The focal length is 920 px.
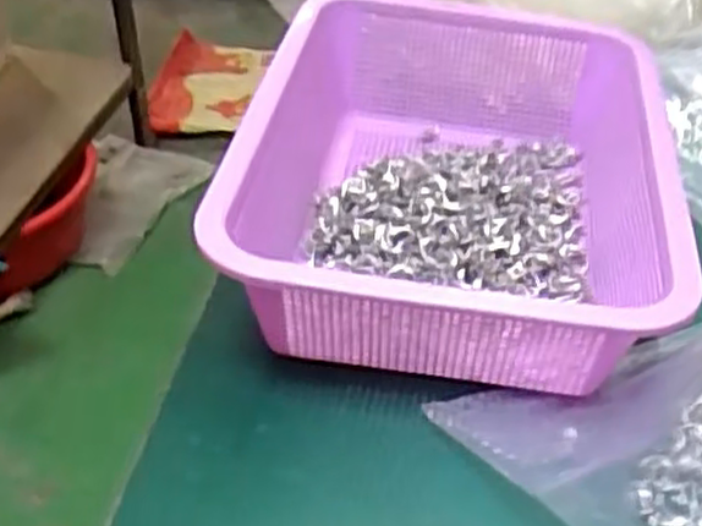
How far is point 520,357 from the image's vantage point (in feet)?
1.388

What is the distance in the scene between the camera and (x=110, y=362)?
1493 mm

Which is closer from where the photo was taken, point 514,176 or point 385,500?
point 385,500

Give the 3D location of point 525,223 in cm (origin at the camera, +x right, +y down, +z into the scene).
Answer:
(10.1, -2.3, 53.0)

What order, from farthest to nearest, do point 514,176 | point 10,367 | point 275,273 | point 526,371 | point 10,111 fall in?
1. point 10,111
2. point 10,367
3. point 514,176
4. point 526,371
5. point 275,273

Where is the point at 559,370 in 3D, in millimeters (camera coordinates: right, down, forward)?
(97, 50, 424)

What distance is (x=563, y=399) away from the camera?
1.427 ft

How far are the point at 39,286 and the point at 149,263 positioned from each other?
18.3 centimetres

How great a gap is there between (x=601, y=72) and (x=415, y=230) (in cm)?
18.9

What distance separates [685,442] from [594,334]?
8.1cm

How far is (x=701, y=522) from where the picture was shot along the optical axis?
1.249 feet

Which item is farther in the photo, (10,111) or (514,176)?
(10,111)

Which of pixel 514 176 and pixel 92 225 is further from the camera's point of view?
pixel 92 225

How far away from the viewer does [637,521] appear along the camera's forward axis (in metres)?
0.380

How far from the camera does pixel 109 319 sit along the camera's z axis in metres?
1.551

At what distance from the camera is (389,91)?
617 mm

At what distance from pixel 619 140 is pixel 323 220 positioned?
7.64 inches

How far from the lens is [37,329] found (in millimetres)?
1484

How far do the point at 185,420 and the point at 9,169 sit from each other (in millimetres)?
1167

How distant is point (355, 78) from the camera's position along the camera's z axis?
24.13 inches

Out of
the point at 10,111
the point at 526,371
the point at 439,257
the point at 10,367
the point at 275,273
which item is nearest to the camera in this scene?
the point at 275,273

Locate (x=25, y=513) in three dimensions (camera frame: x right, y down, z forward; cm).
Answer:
(-42.0, 32.4, 121.2)

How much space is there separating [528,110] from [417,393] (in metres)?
0.254
